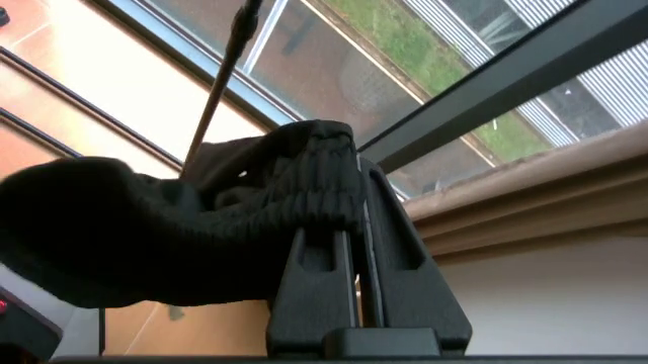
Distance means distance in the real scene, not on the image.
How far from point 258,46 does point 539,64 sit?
0.922 m

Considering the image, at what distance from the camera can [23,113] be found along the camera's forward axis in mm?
974

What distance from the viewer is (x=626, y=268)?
802 millimetres

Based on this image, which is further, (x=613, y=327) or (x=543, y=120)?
(x=543, y=120)

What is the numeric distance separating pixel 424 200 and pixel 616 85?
0.564 metres

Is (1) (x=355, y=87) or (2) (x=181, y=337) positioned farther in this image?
(1) (x=355, y=87)

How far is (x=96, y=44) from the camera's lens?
3.694 ft

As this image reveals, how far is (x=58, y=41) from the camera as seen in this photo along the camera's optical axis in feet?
3.516

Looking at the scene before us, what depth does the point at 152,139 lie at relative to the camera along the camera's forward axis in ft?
3.706

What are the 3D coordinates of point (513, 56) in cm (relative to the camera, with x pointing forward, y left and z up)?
(81.3, -47.2, 31.8)

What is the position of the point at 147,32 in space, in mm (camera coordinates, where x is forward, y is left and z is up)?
(1194, 644, 554)

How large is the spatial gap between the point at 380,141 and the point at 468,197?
0.430 m

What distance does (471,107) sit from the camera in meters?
0.863

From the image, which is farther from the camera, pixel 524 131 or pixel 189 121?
pixel 189 121

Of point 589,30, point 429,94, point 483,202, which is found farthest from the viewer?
point 429,94

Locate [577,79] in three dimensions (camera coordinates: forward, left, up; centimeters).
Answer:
(82.2, -63.8, 26.4)

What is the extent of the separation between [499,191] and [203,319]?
96.2 centimetres

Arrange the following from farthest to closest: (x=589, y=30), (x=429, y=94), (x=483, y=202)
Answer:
(x=429, y=94) → (x=483, y=202) → (x=589, y=30)

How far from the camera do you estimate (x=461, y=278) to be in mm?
1192

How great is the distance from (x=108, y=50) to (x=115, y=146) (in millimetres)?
361

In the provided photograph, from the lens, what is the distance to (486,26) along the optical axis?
865 mm

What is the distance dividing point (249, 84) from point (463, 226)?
944 millimetres

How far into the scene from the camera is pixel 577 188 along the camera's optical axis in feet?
2.565
